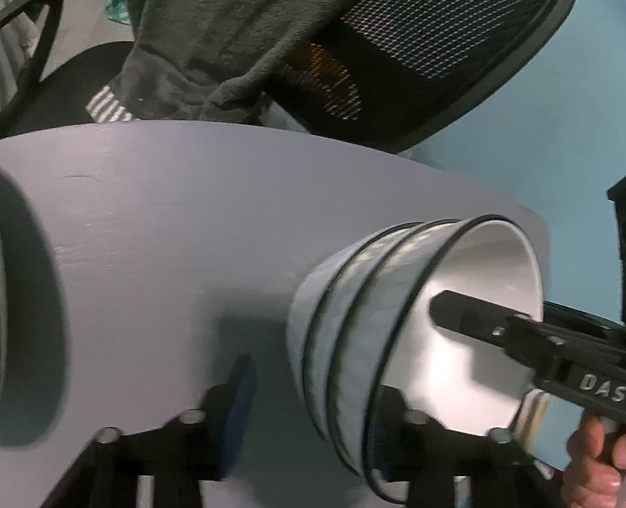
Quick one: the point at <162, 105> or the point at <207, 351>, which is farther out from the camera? point at <162, 105>
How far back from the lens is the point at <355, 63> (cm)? 21.8
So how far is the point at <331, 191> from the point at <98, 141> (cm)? 10.9
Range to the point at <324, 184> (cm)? 13.4
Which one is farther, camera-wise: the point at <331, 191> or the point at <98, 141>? point at <331, 191>
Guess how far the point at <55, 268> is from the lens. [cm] 8.6
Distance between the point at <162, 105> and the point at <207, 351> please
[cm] 30.0
